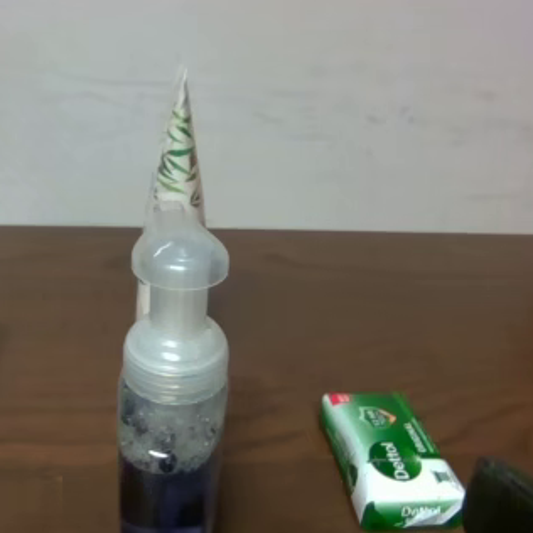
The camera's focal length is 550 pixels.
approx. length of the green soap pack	84 mm
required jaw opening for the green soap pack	54 mm
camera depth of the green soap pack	283 mm
